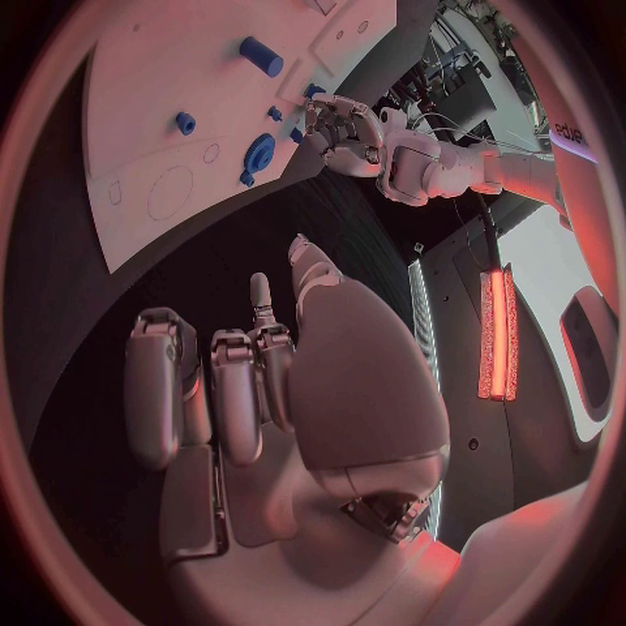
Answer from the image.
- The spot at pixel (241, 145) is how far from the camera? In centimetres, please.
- 19.6 cm.
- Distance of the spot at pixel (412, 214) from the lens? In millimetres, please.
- 2264 mm.
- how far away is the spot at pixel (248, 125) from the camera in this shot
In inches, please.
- 6.9 in.
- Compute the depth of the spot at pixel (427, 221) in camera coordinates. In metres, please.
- 2.208 m.
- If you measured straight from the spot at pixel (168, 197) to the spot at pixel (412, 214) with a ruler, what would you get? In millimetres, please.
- 2973 mm.
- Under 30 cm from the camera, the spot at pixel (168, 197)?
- Yes.
